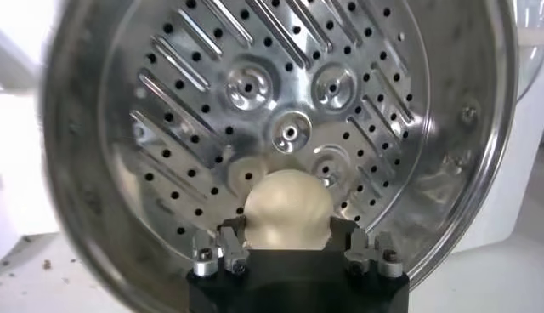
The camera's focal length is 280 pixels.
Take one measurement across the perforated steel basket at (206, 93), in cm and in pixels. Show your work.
True size ≈ 29.6 cm
Edge pixels: (47, 155), (501, 155)
Apparent size = 501 - 47 = 454 px
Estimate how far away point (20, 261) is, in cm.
34.5
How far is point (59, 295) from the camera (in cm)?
37.1
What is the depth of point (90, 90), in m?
0.16
